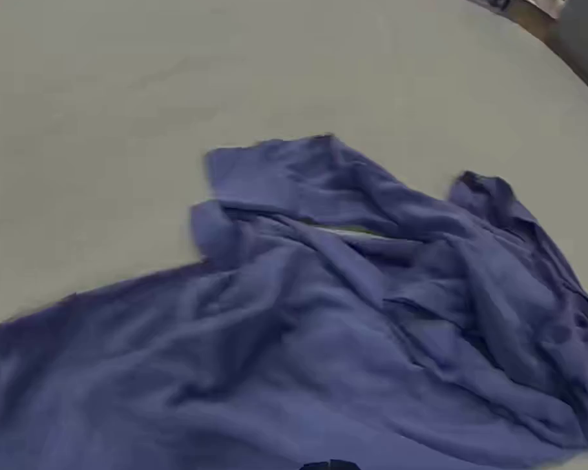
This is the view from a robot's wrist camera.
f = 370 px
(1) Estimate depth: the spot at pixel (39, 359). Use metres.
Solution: 0.174 metres
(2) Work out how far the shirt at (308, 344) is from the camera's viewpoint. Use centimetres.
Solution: 20.9 centimetres
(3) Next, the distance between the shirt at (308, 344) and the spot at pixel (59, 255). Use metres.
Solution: 0.180 metres
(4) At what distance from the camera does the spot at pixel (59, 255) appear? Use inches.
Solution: 8.8 inches
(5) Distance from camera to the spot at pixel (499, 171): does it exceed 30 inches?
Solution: no
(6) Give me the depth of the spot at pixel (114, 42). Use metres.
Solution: 0.396 metres
